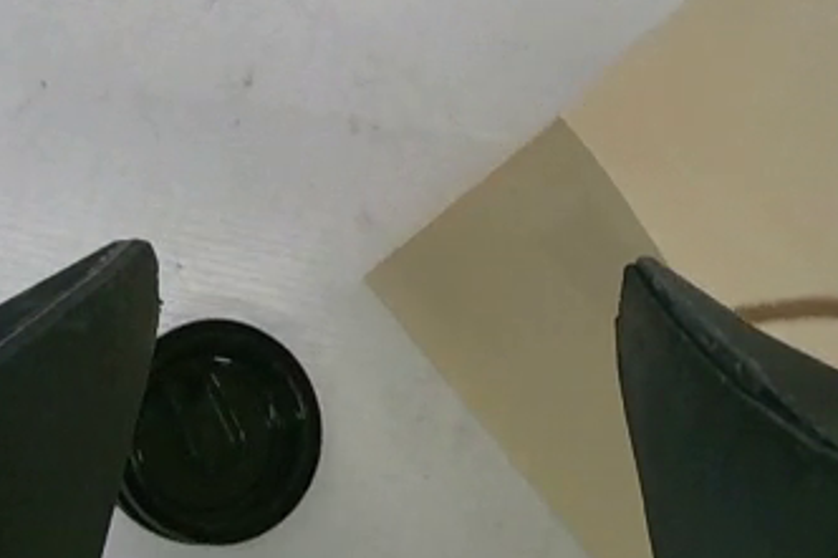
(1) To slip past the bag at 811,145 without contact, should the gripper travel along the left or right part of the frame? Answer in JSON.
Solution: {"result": "left"}
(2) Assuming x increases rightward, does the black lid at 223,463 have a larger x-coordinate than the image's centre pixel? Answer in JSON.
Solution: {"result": "no"}
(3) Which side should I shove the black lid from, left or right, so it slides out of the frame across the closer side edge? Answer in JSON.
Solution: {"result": "right"}
